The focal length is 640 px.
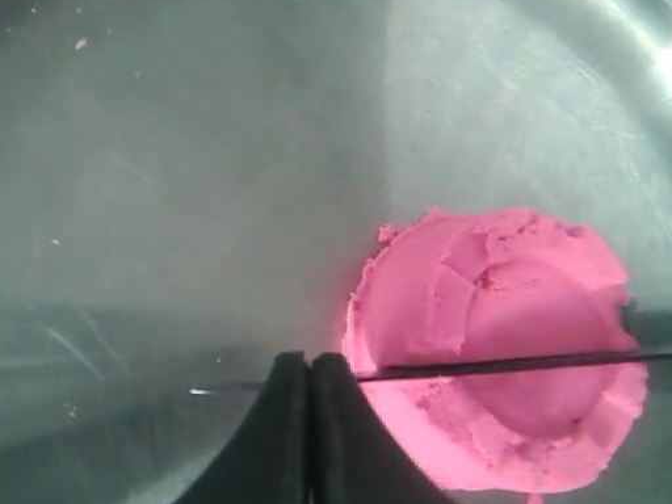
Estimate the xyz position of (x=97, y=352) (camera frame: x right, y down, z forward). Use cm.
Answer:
(-5.4, 2.3, 14.6)

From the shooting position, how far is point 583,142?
0.20 m

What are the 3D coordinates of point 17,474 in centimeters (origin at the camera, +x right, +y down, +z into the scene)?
(-6.7, 4.7, 13.7)

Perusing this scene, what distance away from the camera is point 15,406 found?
0.14 m

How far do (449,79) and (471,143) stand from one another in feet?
0.07

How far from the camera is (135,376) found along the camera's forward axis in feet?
0.49

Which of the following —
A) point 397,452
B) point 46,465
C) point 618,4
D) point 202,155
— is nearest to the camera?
point 397,452

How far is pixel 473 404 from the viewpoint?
0.489 feet

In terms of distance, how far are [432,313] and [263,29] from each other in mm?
87

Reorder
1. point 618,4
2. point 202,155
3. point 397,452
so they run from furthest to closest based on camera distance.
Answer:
point 618,4 > point 202,155 > point 397,452

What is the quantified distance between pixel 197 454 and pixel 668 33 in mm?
189

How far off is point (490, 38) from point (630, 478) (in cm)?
13.3

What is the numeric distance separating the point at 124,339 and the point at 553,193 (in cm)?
12.9

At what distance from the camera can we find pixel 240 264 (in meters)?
0.16

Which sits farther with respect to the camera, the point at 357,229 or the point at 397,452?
the point at 357,229

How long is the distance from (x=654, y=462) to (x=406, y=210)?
102 millimetres

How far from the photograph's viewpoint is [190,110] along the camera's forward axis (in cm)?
16.2

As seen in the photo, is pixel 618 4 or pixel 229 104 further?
pixel 618 4

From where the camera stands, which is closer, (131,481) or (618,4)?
(131,481)

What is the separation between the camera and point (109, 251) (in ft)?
0.49

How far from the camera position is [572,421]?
156mm

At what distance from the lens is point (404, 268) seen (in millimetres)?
163

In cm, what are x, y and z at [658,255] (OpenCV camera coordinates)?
(9.8, 0.1, 20.5)
